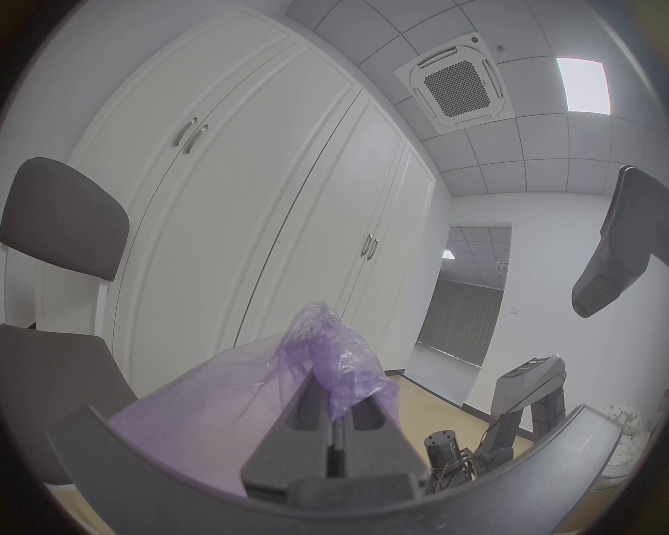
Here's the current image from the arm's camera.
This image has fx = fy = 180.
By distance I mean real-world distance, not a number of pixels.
- Length of the straight line joining the point at [468, 164] and the point at [394, 370]?
- 2.93m
- What's nearer the camera in this picture, the point at [468, 164] or the point at [454, 375]?
- the point at [468, 164]
- From this vantage point, how far off is the point at [289, 118]?
- 0.53m
